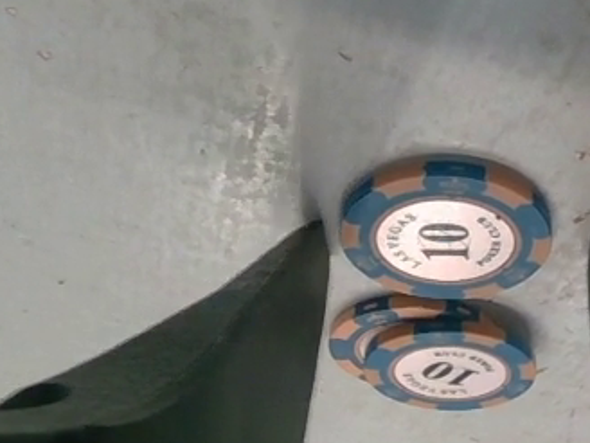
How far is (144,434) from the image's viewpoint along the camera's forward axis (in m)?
0.07

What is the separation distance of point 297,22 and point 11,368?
14.6 cm

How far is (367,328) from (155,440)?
110mm

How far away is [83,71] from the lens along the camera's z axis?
0.13 m

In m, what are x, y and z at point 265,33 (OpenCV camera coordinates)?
(-0.004, -0.028, 0.115)

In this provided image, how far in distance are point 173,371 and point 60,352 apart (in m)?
0.13

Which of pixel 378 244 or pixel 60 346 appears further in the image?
pixel 60 346

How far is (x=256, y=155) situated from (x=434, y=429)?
0.12 m

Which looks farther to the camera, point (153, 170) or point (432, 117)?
point (153, 170)

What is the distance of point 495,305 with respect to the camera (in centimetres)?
16.6

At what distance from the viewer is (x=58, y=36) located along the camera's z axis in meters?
0.12

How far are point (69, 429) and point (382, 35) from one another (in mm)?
72

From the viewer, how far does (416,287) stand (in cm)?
16.0

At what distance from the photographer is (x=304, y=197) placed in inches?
5.71

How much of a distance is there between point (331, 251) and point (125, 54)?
0.06m

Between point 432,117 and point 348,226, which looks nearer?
point 432,117

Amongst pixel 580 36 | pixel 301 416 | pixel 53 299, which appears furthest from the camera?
pixel 53 299

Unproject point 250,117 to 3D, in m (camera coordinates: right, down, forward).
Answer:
(-0.007, -0.017, 0.131)

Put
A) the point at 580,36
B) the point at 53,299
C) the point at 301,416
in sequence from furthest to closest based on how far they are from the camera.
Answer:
the point at 53,299 > the point at 301,416 > the point at 580,36

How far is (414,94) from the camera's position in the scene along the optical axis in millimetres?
120

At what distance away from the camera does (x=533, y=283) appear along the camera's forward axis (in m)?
0.16

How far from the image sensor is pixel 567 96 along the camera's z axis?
11.4cm

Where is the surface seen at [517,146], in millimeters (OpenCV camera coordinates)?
(37, -12, 125)
